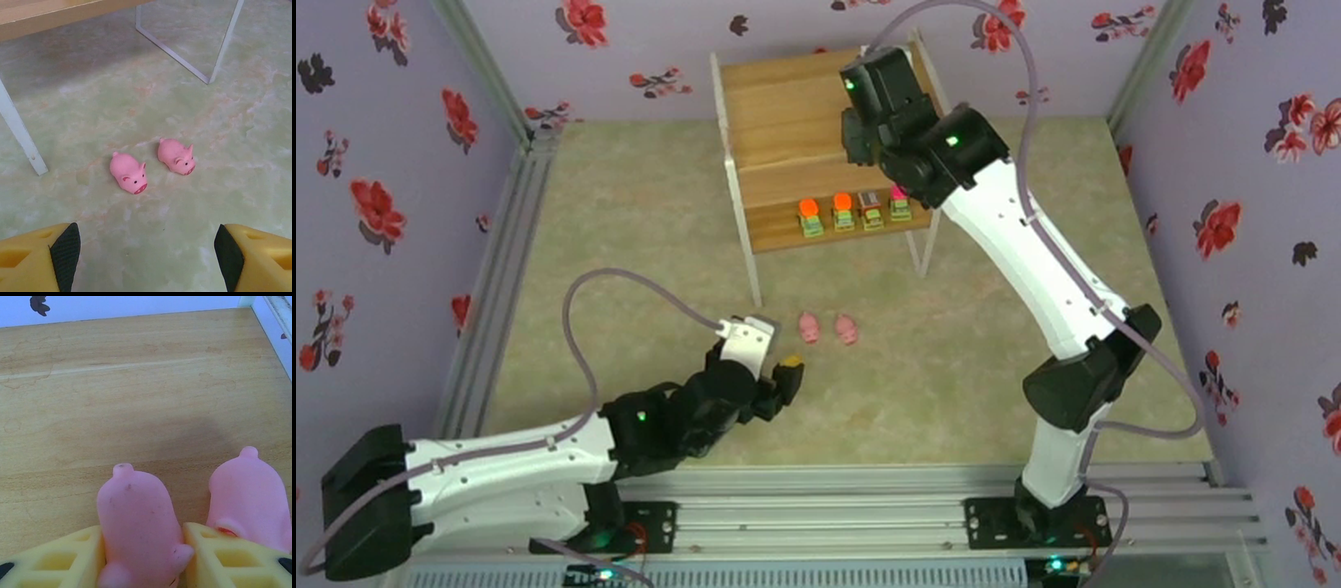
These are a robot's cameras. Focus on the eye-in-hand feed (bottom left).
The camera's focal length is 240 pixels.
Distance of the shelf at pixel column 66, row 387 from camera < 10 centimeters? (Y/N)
N
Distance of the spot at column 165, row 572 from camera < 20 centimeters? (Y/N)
Y
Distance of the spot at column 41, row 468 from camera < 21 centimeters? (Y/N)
Y
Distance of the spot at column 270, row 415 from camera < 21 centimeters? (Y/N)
Y
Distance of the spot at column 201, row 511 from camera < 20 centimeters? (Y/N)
Y
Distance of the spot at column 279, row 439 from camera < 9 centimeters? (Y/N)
N
